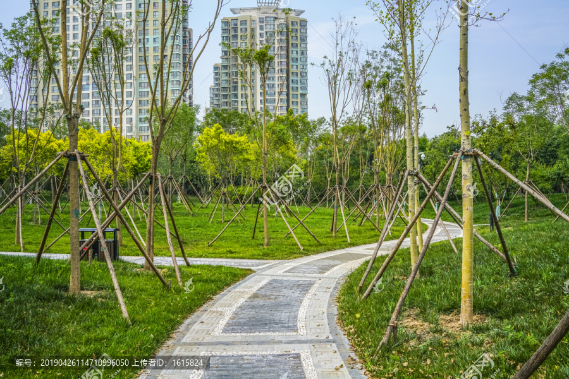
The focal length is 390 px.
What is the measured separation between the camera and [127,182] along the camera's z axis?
110 feet

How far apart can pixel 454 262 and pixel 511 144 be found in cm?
1657

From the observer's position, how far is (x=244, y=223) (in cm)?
2173

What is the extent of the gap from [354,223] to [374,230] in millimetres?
3542

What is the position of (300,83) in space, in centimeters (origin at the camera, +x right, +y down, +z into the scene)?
(321, -2121, 7856)

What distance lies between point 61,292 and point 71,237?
88 centimetres

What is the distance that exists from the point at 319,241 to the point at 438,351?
11465 millimetres

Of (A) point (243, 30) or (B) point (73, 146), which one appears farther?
(A) point (243, 30)

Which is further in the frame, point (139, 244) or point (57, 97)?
point (57, 97)

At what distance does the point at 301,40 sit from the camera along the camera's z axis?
79562mm

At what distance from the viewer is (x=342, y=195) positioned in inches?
699

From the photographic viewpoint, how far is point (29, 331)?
4824 mm

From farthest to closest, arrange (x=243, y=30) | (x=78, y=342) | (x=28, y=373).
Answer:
(x=243, y=30) → (x=78, y=342) → (x=28, y=373)

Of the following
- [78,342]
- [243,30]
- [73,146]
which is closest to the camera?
[78,342]

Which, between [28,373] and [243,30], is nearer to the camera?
[28,373]

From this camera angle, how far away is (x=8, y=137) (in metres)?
23.2

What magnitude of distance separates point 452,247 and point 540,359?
7.37m

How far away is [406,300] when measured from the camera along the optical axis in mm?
6223

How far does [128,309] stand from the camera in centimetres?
607

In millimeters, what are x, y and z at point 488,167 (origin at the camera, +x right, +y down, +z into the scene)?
(10463, -1119, 20250)

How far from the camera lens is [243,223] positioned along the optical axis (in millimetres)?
22016

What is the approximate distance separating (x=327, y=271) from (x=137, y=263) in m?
5.44

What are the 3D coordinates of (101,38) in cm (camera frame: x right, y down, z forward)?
(-630, -519, 1359)
